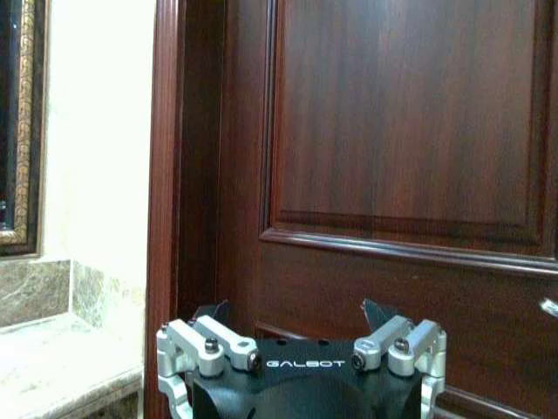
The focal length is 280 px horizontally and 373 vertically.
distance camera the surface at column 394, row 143 43.1 cm
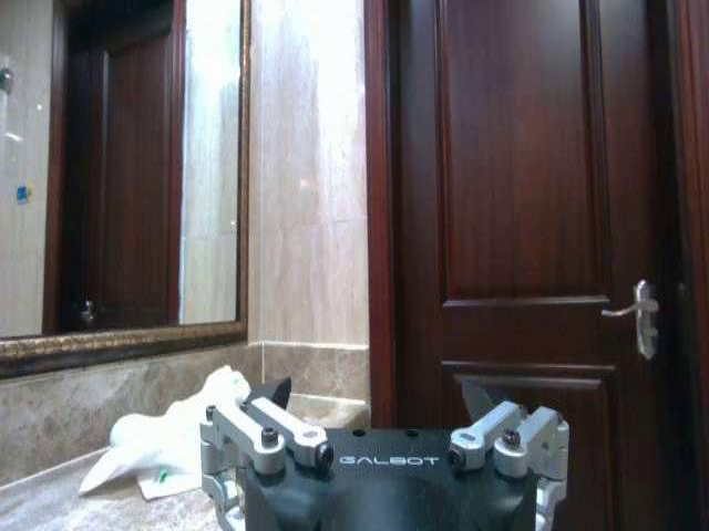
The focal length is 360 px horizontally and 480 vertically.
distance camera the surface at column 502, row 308 102.9 cm
